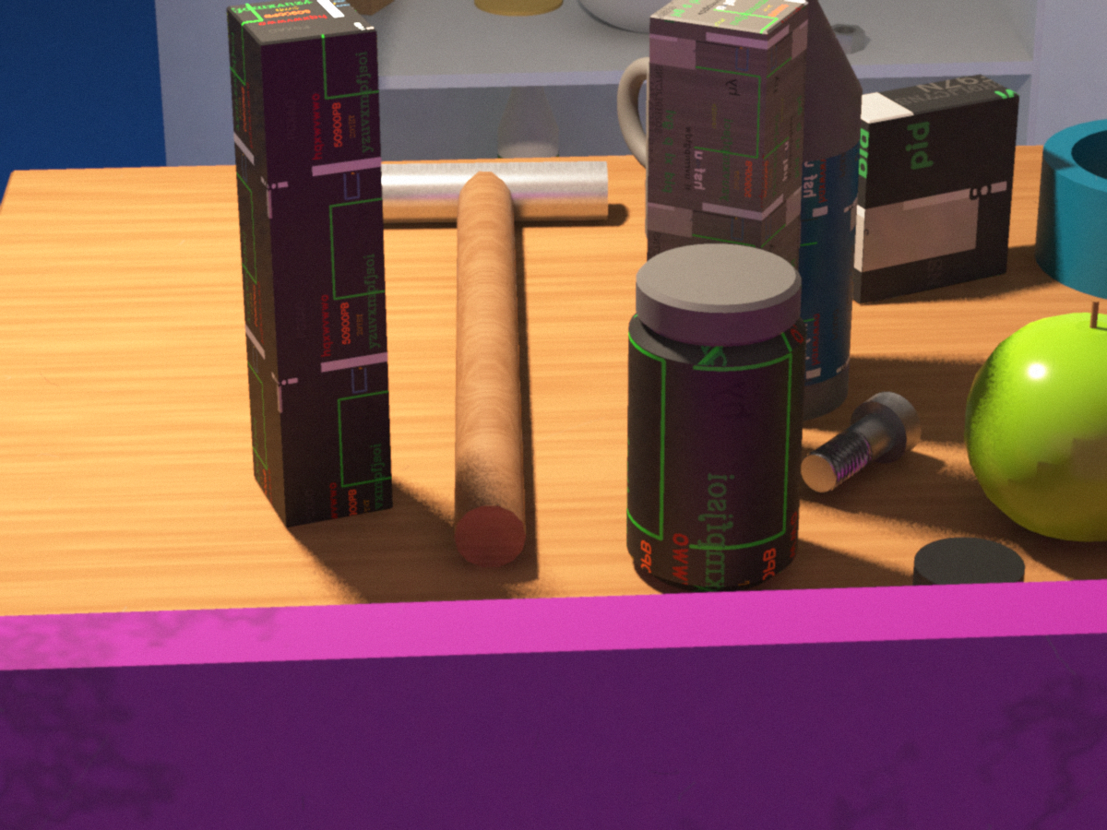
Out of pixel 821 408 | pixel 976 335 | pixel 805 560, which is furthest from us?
pixel 976 335

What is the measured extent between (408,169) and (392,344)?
0.13 meters

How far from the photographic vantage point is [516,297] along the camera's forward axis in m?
1.14

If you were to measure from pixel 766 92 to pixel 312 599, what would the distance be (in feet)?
0.77

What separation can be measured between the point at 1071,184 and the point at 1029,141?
1.37 m

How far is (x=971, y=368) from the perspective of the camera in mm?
1111

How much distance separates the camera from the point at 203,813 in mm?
529

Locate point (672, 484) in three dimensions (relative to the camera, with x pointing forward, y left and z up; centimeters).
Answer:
(92.9, -4.0, -2.3)

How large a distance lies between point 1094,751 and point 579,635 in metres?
0.10

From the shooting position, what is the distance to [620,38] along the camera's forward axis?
8.322 feet

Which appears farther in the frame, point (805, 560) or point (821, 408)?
point (821, 408)

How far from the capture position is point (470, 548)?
0.96 m

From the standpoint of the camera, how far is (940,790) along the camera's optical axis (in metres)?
0.54

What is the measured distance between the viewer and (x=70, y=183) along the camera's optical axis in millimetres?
1297

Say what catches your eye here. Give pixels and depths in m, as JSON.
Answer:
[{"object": "box", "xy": [312, 255], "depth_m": 0.951}]

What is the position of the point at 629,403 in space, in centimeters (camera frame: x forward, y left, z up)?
(93.8, -2.6, 0.4)

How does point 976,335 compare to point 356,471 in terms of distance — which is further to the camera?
point 976,335

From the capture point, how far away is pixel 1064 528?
0.96m
